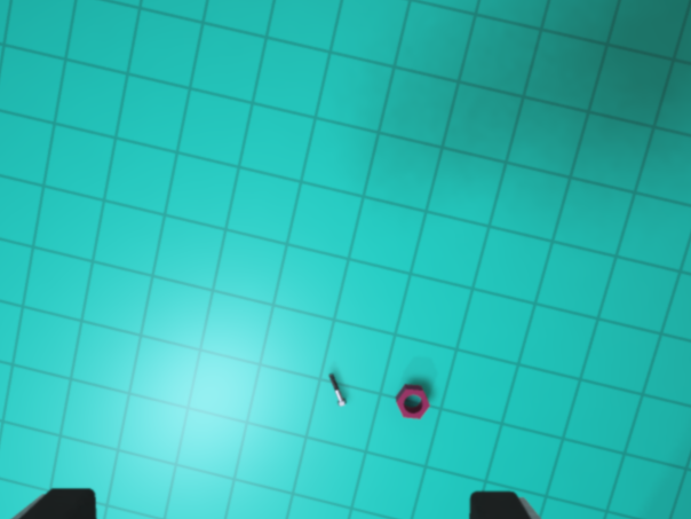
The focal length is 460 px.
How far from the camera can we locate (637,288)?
0.822ft

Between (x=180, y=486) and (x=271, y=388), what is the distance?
8.1 centimetres

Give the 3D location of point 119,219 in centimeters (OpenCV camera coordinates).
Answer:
(-12.6, -2.2, 25.9)

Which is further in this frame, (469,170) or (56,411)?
(56,411)

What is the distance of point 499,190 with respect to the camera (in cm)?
24.9

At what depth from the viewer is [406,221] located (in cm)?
25.3

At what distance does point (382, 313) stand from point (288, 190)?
85 millimetres

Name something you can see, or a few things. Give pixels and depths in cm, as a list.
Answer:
- nut (414, 410): 25.6 cm
- bolt (338, 391): 25.8 cm

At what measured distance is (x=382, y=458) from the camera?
0.26 meters

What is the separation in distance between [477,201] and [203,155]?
0.498 feet

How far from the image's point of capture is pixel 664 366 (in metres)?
0.25

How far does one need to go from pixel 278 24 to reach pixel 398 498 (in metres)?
0.27

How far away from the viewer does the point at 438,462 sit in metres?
0.26

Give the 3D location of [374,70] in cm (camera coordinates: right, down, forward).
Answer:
(1.5, -10.1, 24.7)

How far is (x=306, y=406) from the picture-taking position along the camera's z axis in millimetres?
263

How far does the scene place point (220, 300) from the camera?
0.26m

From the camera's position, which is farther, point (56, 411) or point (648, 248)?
point (56, 411)
